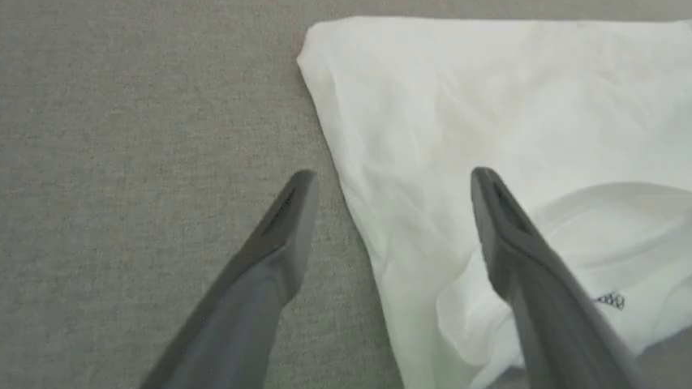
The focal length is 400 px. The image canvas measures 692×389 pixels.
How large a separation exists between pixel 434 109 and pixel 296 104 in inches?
2.99

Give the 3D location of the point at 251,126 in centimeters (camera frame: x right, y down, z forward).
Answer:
(-4.9, -3.6, 20.8)

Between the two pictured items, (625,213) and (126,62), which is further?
(126,62)

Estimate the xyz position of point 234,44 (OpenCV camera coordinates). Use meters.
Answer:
(-0.068, -0.092, 0.238)

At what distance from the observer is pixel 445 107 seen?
0.685 ft

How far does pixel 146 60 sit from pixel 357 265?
0.16 m

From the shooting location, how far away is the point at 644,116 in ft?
0.69

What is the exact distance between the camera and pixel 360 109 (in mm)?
206

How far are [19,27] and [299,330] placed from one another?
23.5cm

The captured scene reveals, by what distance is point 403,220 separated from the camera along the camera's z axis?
174 millimetres

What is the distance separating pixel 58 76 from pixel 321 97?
13.7 centimetres

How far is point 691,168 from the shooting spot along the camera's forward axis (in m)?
0.19

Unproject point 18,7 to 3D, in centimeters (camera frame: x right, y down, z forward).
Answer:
(-19.8, -11.2, 23.7)

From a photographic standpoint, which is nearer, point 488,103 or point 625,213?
point 625,213

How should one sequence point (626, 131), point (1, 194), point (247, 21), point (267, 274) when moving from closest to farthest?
point (267, 274) < point (1, 194) < point (626, 131) < point (247, 21)

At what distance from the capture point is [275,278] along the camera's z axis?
0.08 meters

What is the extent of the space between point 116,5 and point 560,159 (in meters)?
0.28

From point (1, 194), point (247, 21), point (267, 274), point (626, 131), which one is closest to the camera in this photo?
point (267, 274)

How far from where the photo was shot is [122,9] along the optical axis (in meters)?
0.25

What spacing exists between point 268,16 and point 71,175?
0.15 m

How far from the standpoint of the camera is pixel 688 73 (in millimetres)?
234

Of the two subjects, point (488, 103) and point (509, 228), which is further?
point (488, 103)

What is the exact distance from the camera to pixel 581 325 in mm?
66
